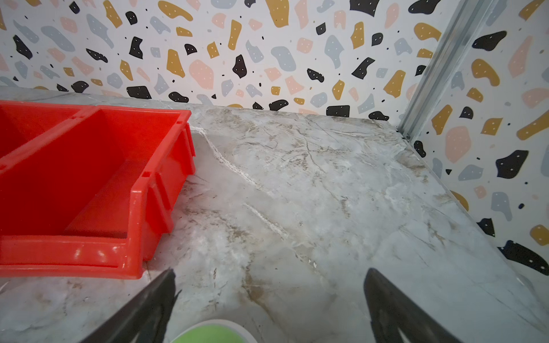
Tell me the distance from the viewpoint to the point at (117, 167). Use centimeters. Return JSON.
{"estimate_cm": 26.6}
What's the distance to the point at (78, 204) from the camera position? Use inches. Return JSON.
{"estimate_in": 8.2}
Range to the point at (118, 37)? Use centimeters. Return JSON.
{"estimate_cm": 41.5}
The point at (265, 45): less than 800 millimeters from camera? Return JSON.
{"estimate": true}
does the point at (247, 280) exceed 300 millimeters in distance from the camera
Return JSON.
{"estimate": false}
